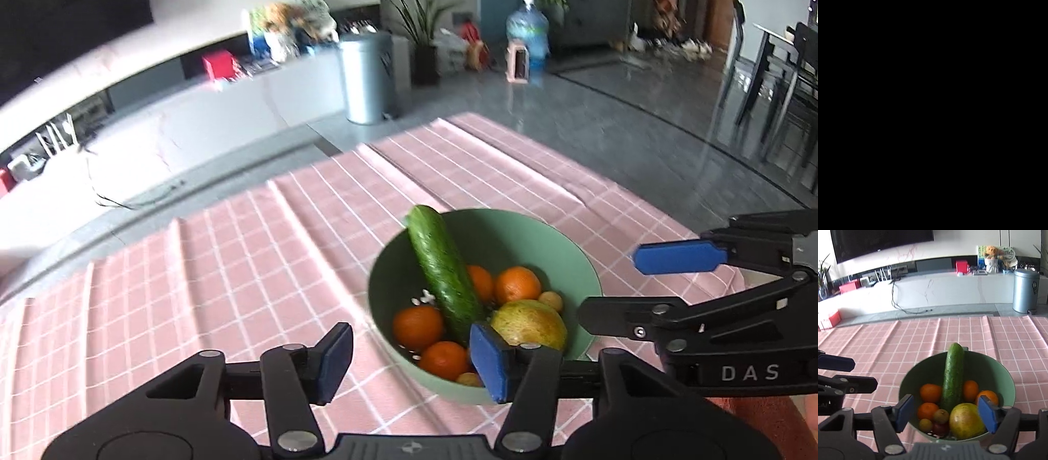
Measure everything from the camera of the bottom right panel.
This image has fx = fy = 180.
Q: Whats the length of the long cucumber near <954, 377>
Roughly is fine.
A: 5in
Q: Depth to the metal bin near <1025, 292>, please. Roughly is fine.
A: 55in
